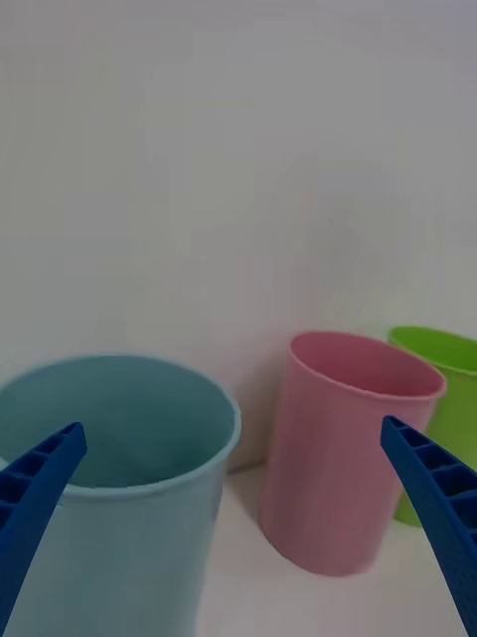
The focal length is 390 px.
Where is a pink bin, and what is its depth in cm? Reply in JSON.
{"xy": [339, 457], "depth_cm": 36.7}
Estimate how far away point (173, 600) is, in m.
0.250
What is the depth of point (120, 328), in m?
0.393
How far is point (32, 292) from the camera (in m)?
0.345
